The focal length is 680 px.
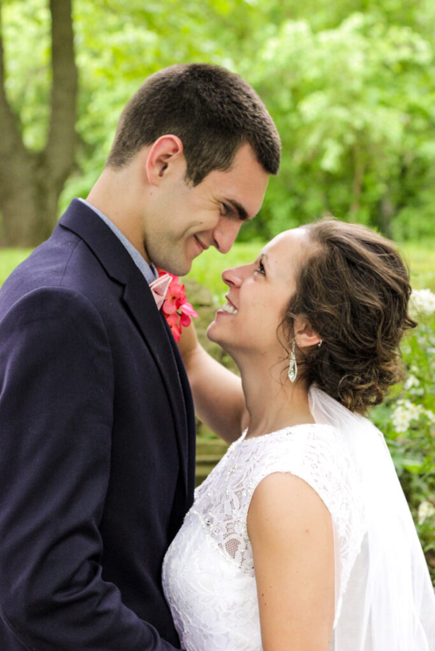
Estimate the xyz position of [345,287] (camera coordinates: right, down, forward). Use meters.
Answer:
(0.41, -0.12, 2.18)

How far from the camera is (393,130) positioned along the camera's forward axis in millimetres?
15117

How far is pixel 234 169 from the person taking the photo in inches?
77.9

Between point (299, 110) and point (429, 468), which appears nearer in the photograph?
point (429, 468)

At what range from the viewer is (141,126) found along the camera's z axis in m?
1.96

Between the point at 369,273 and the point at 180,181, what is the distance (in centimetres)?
69

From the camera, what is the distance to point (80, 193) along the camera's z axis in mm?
18500

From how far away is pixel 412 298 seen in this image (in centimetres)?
295

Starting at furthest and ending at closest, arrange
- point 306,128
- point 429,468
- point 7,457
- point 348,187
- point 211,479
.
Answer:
point 348,187, point 306,128, point 429,468, point 211,479, point 7,457

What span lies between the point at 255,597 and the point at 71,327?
1.00 meters

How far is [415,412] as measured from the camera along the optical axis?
302cm

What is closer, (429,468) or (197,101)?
(197,101)

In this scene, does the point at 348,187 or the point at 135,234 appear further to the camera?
the point at 348,187

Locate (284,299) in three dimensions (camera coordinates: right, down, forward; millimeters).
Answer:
(220, -85, 2244)

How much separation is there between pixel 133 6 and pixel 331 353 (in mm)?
8976

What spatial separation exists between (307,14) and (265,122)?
663 inches

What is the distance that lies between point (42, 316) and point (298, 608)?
3.20 feet

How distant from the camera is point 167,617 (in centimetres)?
193

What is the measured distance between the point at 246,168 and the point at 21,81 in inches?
684

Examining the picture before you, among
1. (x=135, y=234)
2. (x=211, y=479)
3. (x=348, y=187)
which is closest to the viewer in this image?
(x=135, y=234)

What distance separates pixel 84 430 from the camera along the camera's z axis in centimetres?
146

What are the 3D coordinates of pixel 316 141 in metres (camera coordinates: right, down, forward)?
(2.25, -4.17, 15.42)

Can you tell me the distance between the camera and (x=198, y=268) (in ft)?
19.6
